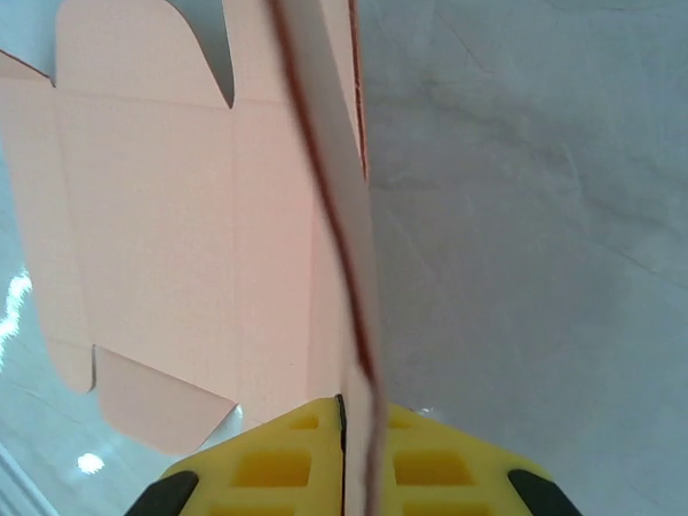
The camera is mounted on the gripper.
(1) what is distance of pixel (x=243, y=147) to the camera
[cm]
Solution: 17.3 centimeters
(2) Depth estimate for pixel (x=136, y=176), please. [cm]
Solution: 20.0 centimeters
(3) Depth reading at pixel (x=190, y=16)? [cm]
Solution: 18.8 centimeters
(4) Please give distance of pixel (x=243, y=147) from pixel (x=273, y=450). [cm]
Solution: 12.9 centimeters
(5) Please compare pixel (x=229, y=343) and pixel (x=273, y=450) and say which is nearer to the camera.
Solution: pixel (x=273, y=450)
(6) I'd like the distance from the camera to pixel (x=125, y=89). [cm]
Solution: 18.7 centimeters
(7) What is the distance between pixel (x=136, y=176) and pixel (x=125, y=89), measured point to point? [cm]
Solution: 3.7 centimeters
